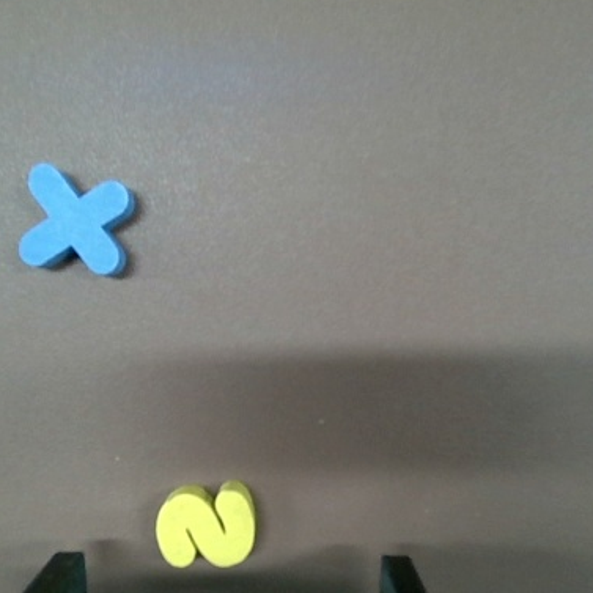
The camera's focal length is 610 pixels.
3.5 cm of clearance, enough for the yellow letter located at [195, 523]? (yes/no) Yes.
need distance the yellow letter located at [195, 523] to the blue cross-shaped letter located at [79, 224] Approximately 8 cm.
